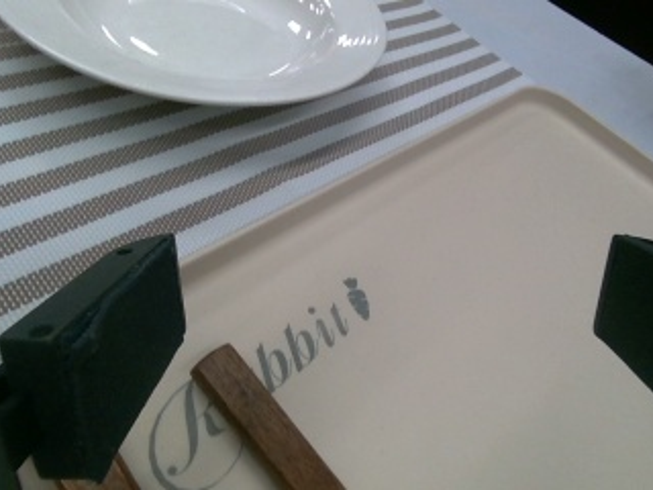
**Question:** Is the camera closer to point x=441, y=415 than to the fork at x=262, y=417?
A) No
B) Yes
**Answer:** A) No

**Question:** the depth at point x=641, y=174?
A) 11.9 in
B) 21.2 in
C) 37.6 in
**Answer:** A) 11.9 in

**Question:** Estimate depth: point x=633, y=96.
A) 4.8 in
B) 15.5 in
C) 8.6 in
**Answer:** B) 15.5 in

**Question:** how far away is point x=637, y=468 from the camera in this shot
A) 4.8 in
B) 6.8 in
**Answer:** B) 6.8 in

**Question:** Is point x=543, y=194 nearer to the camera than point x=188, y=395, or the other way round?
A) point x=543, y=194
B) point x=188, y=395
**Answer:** B) point x=188, y=395

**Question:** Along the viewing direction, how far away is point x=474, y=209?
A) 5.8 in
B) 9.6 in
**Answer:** B) 9.6 in

